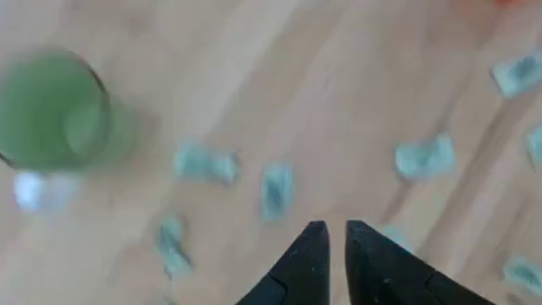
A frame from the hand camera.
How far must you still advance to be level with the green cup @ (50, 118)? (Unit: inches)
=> 7.9 inches
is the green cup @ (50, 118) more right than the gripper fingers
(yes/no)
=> No
